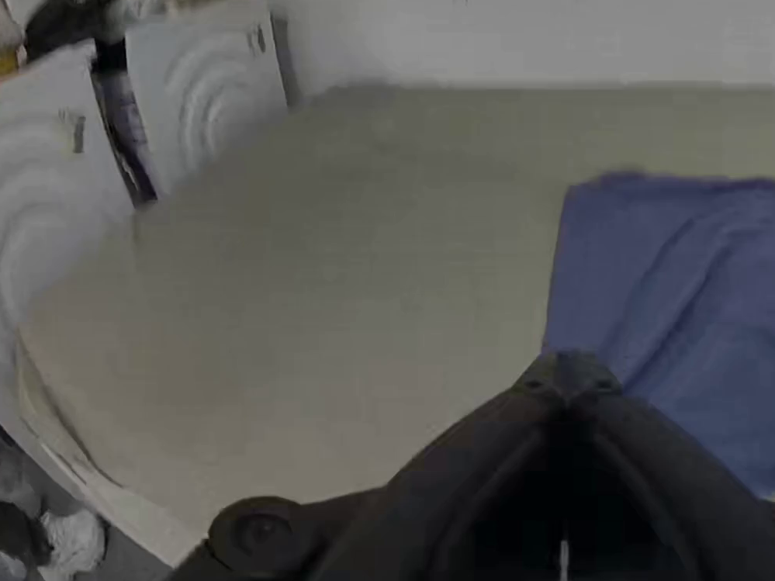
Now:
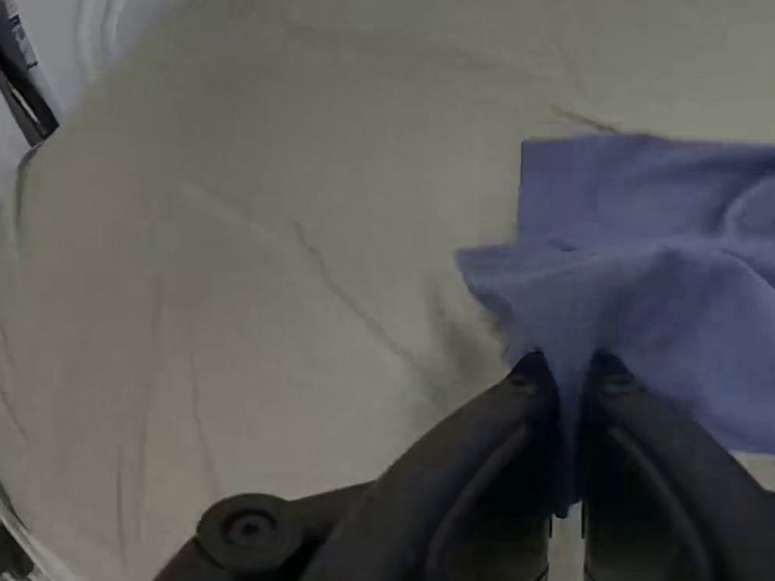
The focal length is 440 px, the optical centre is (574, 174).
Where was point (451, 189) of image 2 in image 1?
[518, 244]
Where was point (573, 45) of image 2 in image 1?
[599, 155]
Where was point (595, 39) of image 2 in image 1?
[615, 151]
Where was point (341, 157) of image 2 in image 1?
[437, 226]
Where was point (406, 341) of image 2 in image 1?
[492, 328]
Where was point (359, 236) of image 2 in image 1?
[456, 271]
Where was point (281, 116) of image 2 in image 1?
[385, 200]
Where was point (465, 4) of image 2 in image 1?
[515, 128]
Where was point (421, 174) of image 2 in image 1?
[497, 236]
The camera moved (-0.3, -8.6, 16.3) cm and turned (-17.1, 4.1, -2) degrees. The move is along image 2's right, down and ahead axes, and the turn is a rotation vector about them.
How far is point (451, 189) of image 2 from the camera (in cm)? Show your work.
In image 1: (518, 244)
Lens distortion: small
Corrected for the turn = (518, 244) rotated by (17.1, -4.1, 2) degrees = (485, 109)
Shift in y = 109 - 189 = -80 px
Pixels from centre = 109 - 174 = -65 px
Depth = (focal length × move down - pixels from centre × move ahead) / shift = (440 × (-8.6) - (-65) × 16.3) / (-80) = (-3784 - (-1059.5)) / (-80) = -2724.5 / (-80) = 34.1 cm
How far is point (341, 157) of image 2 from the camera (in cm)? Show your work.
In image 1: (437, 226)
Lens distortion: too large to triangulate
Depth by eye ≈ 36.4 cm
